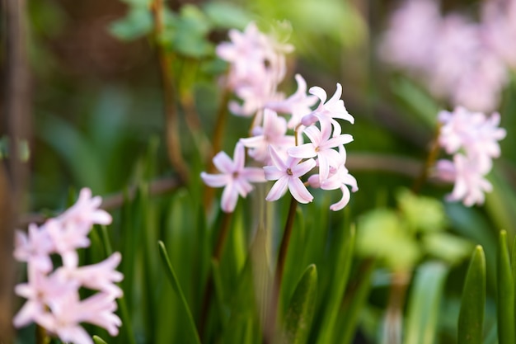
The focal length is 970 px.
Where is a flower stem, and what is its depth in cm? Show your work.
Position in the image: (428, 162)
Edges: (415, 193), (440, 126)
Span in pixels = sqrt((440 - 415)^2 + (193 - 126)^2) = 72 px
Actual span: about 4.3 cm
Distance from the camera = focal length * actual span / span in pixels = 970 * 4.3 / 72 = 57.9 cm
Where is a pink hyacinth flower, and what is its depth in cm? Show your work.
Position in the image: (232, 176)
Edges: (225, 211), (241, 143)
Span in pixels = sqrt((241 - 225)^2 + (211 - 143)^2) = 70 px
Actual span: about 3.6 cm
Distance from the camera = focal length * actual span / span in pixels = 970 * 3.6 / 70 = 49.9 cm
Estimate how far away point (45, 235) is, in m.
0.449
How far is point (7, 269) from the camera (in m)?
0.468
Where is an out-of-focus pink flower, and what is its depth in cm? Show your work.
Position in the image: (253, 68)
Edges: (252, 22), (255, 111)
Span in pixels = sqrt((255 - 252)^2 + (111 - 22)^2) = 89 px
Actual span: about 5.2 cm
Distance from the camera = focal length * actual span / span in pixels = 970 * 5.2 / 89 = 56.7 cm
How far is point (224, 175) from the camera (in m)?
0.496
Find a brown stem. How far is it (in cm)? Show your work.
Position in the image: (211, 274)
Edges: (199, 336), (227, 213)
Span in pixels = sqrt((227 - 199)^2 + (336 - 213)^2) = 126 px
Actual span: about 7.2 cm
Distance from the camera = focal length * actual span / span in pixels = 970 * 7.2 / 126 = 55.4 cm
